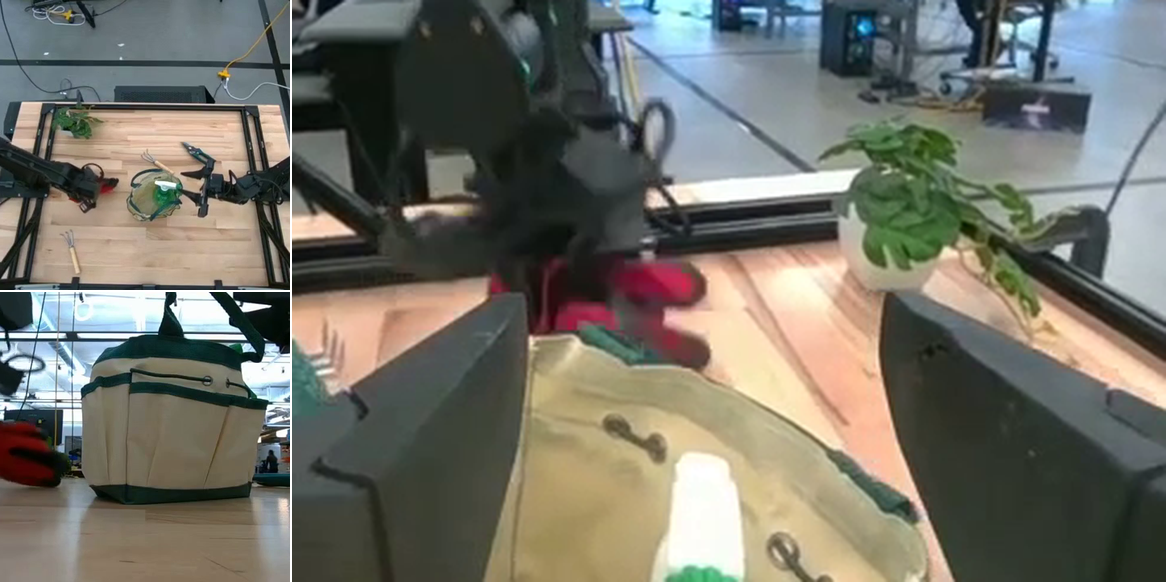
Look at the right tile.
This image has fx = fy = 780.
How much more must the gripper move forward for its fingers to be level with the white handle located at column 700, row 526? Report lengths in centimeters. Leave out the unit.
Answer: 1.9
